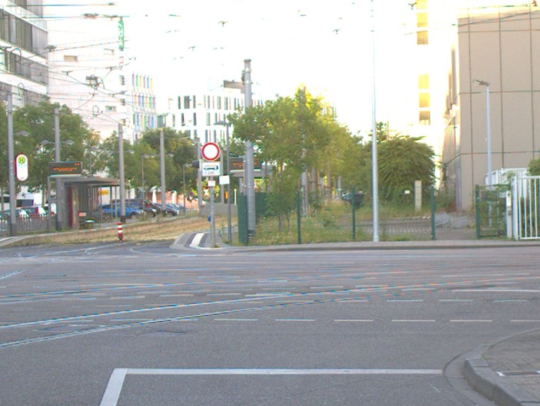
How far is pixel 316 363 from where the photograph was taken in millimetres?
19395

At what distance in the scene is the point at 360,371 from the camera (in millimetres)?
18660

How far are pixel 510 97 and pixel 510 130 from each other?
1263 mm

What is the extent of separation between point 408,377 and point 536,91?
62.7 metres

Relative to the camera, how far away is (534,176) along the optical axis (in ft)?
213

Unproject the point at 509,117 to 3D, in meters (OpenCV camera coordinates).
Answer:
(9.23, -3.26, 79.89)

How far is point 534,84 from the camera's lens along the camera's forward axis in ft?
262

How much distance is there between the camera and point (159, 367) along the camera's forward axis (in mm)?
19101

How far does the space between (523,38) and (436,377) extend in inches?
2474

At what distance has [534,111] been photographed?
79789 mm

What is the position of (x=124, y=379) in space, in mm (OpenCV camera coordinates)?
(-1253, 1502, 17826)

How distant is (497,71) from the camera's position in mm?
79916

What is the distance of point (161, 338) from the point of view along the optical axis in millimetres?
22693

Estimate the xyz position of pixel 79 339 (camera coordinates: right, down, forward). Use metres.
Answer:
(-2.08, 1.48, 22.61)

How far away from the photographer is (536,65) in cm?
7983

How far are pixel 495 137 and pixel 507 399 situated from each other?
64.4m
